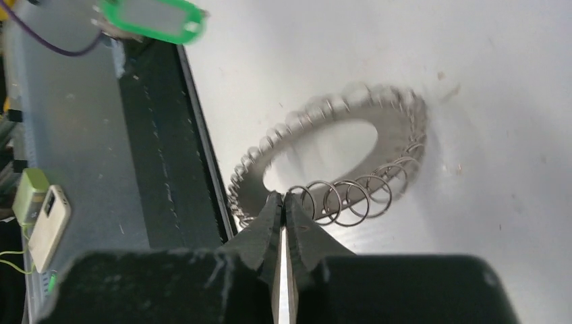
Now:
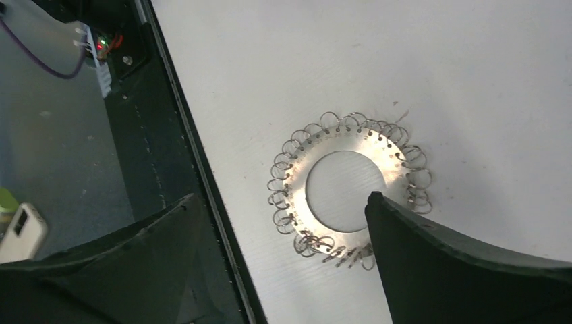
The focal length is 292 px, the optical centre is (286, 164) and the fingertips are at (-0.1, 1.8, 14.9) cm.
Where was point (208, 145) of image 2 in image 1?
[214, 129]
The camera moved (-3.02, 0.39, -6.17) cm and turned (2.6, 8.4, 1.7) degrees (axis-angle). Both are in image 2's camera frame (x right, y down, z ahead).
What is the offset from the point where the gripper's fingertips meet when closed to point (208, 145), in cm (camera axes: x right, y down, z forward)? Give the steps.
In image 1: (214, 129)
Lens distortion: small
Without the rotation = (214, 129) rotated by (-2.6, -8.4, -1.7) degrees = (166, 144)
Disparity in x = 166 − 208 = -42 px
Pixels from centre = 166 − 286 = -120 px
Depth = (focal length × move right − pixels from centre × move ahead) / disparity = (292 × (-3.02) − (-120) × (-6.17)) / (-42) = (-881.84 − 740.4) / (-42) = -1622.24 / (-42) = 38.6 cm
Right of the camera = (x − centre x) × depth / focal length = (208 − 286) × 38.6 / 292 = -10.3 cm
Down from the camera = (y − centre y) × depth / focal length = (145 − 164) × 38.6 / 292 = -2.5 cm
Offset = (right, down, depth) − fingertips = (-10.3, -2.5, 38.6) − (-0.1, 1.8, 14.9) = (-10.2, -4.3, 23.7) cm
Is that point where the fingertips would close? no
